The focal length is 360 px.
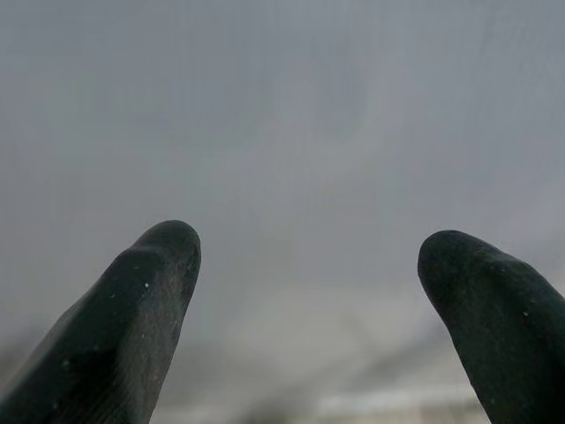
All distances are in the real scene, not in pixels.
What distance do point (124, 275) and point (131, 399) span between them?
0.071 feet

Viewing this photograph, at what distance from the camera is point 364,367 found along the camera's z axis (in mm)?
468

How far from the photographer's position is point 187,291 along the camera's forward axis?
9.1 cm

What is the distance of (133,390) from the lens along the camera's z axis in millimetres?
63

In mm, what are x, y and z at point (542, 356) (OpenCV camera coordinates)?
(42, 24, 58)

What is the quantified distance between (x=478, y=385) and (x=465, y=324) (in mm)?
13

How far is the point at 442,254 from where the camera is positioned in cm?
9.1

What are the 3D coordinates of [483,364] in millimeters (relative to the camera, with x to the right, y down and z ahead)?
(42, 32, 75)

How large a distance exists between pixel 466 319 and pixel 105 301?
7.5 centimetres

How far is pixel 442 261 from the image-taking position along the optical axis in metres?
0.091

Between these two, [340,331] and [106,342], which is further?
[340,331]

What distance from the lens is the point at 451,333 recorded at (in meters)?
0.089

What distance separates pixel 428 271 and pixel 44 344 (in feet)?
0.284

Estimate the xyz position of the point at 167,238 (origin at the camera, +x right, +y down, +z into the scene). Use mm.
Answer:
(-27, 6, 84)

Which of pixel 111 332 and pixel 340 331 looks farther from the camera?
pixel 340 331

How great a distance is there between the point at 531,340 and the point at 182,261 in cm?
7.0

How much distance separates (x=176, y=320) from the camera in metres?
0.084

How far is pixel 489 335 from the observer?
0.235ft

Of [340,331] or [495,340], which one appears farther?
[340,331]

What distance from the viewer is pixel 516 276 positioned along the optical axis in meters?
0.070

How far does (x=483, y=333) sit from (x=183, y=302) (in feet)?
0.222
